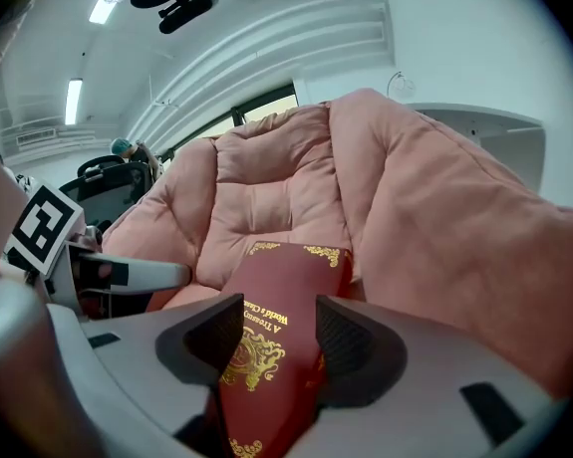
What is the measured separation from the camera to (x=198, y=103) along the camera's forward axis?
4.787 feet

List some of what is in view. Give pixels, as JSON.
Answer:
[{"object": "book", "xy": [273, 346]}]

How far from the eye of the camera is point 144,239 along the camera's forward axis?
0.247 metres

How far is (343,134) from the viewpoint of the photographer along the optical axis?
0.280 metres

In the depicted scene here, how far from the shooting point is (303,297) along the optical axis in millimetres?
178

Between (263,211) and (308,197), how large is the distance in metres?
0.112

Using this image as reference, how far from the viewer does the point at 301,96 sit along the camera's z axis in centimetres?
115.9

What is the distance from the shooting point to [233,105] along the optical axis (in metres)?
1.545

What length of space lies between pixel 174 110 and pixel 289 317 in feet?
8.729

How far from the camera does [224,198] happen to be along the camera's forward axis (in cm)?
37.7

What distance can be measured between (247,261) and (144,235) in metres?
0.244

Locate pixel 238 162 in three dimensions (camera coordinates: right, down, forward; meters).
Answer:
(-0.133, -0.185, 0.383)

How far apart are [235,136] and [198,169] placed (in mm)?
147

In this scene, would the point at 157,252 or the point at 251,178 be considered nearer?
the point at 157,252

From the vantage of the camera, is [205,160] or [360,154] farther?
[205,160]

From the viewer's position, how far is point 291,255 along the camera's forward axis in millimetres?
228

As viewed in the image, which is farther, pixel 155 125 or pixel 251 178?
pixel 155 125

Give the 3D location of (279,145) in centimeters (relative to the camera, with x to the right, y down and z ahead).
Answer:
(-1.7, -21.2, 34.9)
